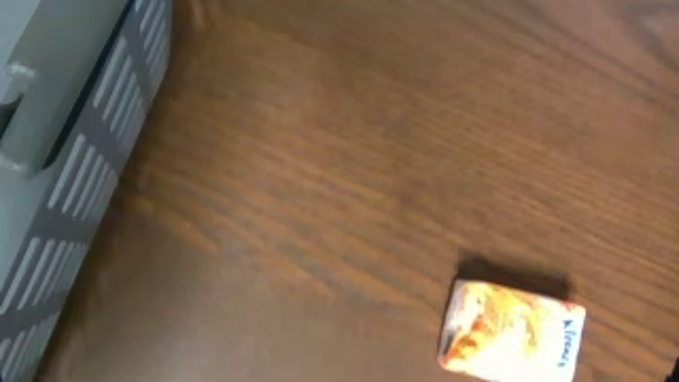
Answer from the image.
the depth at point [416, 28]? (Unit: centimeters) 45.2 cm from the camera.
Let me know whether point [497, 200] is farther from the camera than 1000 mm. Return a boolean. False
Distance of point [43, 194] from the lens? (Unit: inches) About 5.8 in.
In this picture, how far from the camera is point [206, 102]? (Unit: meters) The depth is 0.428 m.
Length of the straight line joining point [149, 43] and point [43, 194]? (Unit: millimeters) roughly 176 mm
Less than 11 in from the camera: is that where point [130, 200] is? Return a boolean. False
